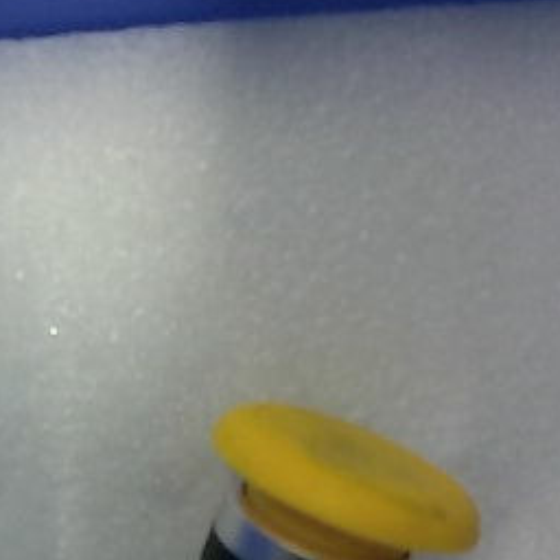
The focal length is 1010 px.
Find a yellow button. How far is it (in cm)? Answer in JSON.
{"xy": [337, 475], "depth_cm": 13.0}
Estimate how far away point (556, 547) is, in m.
0.163
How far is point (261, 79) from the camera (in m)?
0.158
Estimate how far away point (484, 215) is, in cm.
15.9
